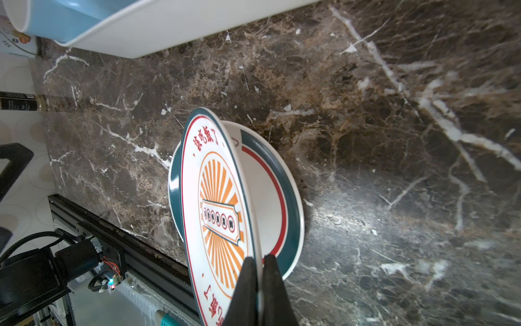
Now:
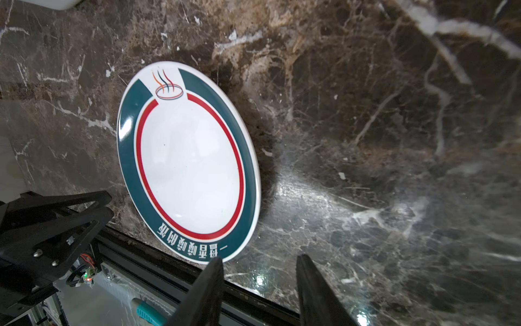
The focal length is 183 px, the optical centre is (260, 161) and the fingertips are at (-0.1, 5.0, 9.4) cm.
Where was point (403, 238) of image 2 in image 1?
[425, 290]
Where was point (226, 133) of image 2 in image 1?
[274, 183]
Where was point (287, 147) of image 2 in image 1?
[327, 201]
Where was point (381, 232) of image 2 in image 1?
[405, 282]
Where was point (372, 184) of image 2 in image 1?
[400, 243]
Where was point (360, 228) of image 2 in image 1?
[387, 277]
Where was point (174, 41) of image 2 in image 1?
[233, 101]
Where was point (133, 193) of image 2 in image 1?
[176, 215]
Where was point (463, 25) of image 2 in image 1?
[481, 139]
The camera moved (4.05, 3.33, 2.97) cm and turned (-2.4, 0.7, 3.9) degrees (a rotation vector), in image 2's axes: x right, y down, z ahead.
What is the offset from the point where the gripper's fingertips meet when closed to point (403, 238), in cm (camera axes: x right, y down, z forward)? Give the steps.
Same point in image 1: (425, 290)
Lens distortion: small, but non-square pixels can throw off triangulation
Depth ≈ 11.8 cm
Right of the camera ≈ 9.3 cm
Down from the camera ≈ 4.6 cm
From the fingertips = (right, down, depth) − fingertips = (9.3, 4.6, 11.8) − (-0.1, 5.0, 9.4) = (9.4, -0.4, 2.4) cm
Is that point where the fingertips would close? no
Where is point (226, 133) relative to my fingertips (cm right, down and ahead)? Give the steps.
Same point in image 1: (274, 183)
Lens distortion: small
With the camera's turn undone = (274, 183) rotated by (2.4, -0.7, -3.9) degrees = (273, 174)
Disparity in x = 273 − 226 = 47 px
Pixels from centre = 273 − 260 = 13 px
Depth = (focal length × move right − pixels from centre × move ahead) / disparity = (183 × 4.05 − 13 × 2.97) / 47 = (741.15 − 38.61) / 47 = 702.54 / 47 = 14.9 cm
Right of the camera = (x − centre x) × depth / focal length = (226 − 260) × 14.9 / 183 = -2.8 cm
Down from the camera = (y − centre y) × depth / focal length = (133 − 161) × 14.9 / 183 = -2.3 cm
From the fingertips = (right, down, depth) − fingertips = (-2.8, -2.3, 14.9) − (-0.1, 5.0, 9.4) = (-2.7, -7.3, 5.5) cm
Is that point where the fingertips would close? no
